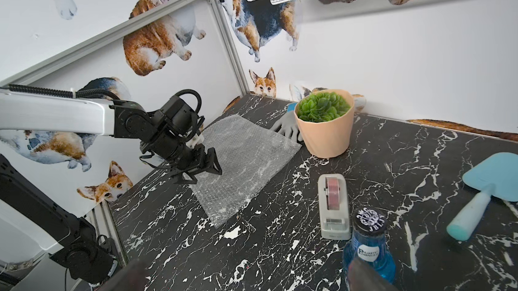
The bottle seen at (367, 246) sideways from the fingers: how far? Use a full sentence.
Seen from the wrist camera, the bottle seen at (367, 246) is offset from the fingertips by 11.5 cm right.

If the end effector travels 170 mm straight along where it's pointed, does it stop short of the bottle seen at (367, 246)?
Nope.

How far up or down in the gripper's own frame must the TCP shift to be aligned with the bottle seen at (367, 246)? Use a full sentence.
The up/down move of the end effector in its own frame that lines it up with the bottle seen at (367, 246) is 7.7 cm down.

